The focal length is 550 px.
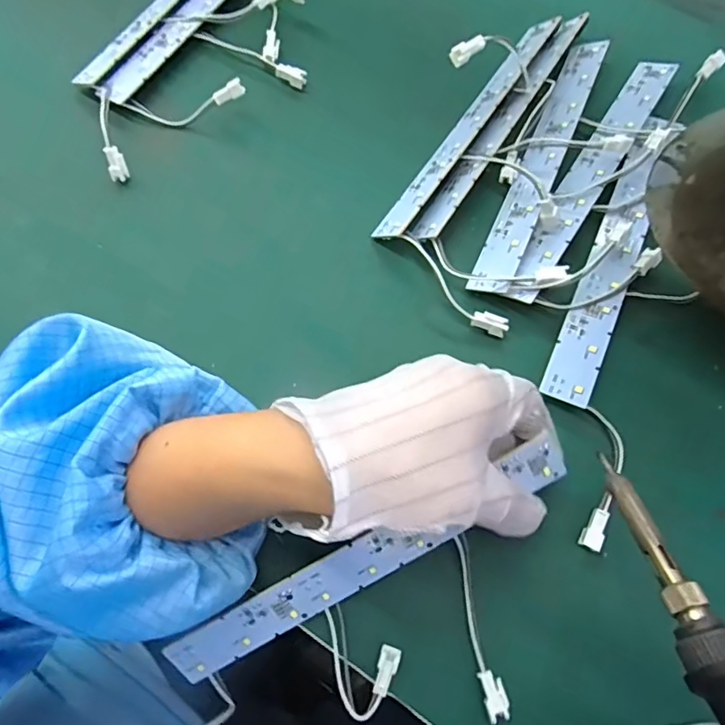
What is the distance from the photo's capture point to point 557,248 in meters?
0.304

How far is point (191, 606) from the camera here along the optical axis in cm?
21.1

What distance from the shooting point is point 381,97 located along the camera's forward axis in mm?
356

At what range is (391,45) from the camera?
0.364 metres

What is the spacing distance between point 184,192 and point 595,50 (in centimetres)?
27.5

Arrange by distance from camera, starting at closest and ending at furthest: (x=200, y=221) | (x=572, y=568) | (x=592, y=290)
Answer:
(x=572, y=568) < (x=592, y=290) < (x=200, y=221)

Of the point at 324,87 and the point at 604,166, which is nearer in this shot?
the point at 604,166

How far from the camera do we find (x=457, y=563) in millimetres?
255

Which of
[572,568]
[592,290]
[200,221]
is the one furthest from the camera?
[200,221]

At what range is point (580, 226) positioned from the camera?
0.306m

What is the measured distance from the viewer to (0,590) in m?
0.191

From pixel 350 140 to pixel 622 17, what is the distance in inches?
8.32

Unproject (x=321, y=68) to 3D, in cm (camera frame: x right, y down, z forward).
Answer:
(-2.7, -19.3, 35.8)

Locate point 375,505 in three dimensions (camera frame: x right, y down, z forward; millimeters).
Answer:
(5, 51, 195)

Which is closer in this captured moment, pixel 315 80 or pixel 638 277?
pixel 638 277

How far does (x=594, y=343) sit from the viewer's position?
287 millimetres

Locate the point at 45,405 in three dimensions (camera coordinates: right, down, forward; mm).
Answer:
(-124, 17, 214)

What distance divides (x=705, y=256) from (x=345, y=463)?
22.2 cm

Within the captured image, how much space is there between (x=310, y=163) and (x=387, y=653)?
27.9 cm

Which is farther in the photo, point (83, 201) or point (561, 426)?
point (83, 201)

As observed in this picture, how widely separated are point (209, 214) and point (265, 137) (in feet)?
0.212

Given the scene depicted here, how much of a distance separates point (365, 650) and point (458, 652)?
42 millimetres

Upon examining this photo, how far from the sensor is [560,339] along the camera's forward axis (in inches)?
11.46
